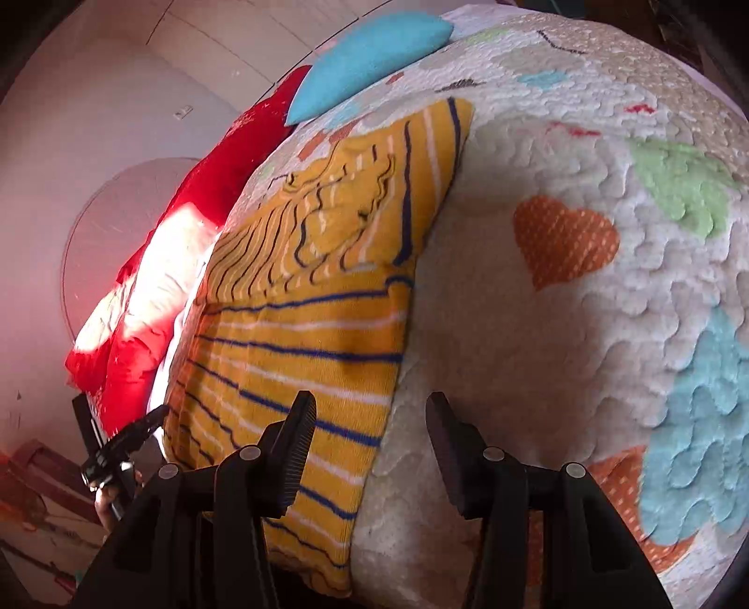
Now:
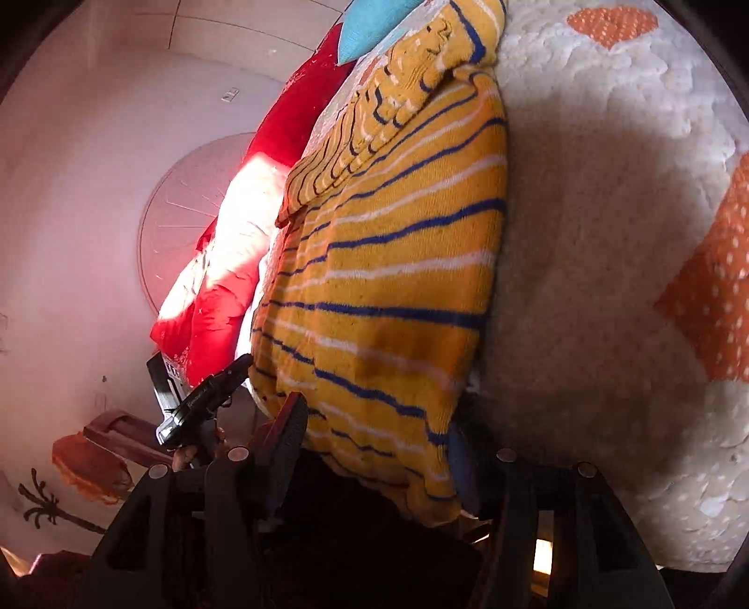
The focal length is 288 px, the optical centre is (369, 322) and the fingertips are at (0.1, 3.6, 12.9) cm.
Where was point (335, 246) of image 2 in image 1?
[247, 395]
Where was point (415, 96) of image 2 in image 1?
[333, 267]
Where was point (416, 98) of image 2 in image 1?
[334, 270]
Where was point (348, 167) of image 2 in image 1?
[264, 292]
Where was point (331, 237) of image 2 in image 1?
[243, 382]
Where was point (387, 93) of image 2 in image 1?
[312, 235]
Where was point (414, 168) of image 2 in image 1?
[319, 355]
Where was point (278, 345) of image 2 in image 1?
[196, 444]
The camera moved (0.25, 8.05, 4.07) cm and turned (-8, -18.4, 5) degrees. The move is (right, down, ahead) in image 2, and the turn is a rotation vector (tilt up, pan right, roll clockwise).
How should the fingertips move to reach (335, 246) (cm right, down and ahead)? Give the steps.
Same point in image 1: (247, 395)
Lens distortion: too large to triangulate
Depth: about 18.5 cm
Right of the camera = (x - centre x) * depth / focal length = (335 - 369) * 18.5 / 288 = -2.2 cm
Down from the camera = (y - centre y) * depth / focal length = (246 - 322) * 18.5 / 288 = -4.9 cm
From the fingertips = (right, down, depth) - fingertips = (-2.2, -4.9, 18.5) - (0.1, 3.6, 12.9) = (-2.3, -8.5, 5.6) cm
If I closed now, would that point be between the fingertips? no
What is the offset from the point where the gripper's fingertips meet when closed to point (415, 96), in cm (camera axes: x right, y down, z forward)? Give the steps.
Same point in image 1: (333, 267)
Lens distortion: too large to triangulate
Depth: about 15.1 cm
Right of the camera: about 3.2 cm
Down from the camera: about -15.5 cm
From the fingertips = (right, down, depth) - fingertips = (3.2, -15.5, 15.1) - (0.1, 3.6, 12.9) = (3.1, -19.1, 2.2) cm
If I closed now, would that point be between the fingertips? no
